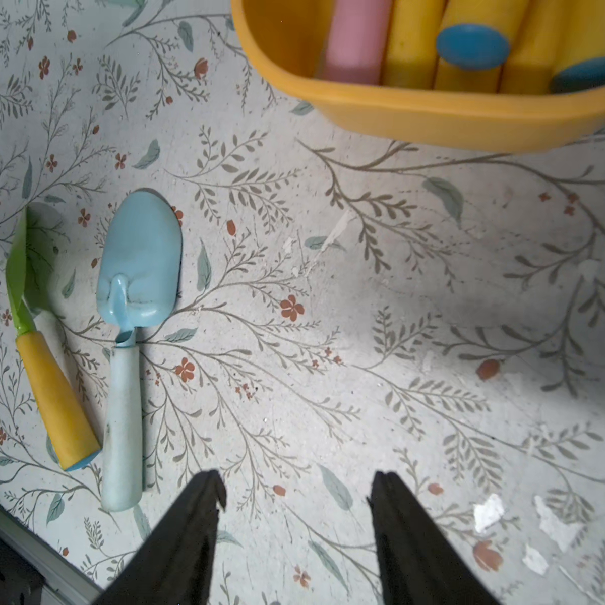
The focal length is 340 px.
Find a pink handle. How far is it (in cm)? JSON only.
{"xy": [362, 57], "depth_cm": 14.4}
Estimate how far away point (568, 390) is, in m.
0.146
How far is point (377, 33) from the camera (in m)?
0.145
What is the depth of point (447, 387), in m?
0.165
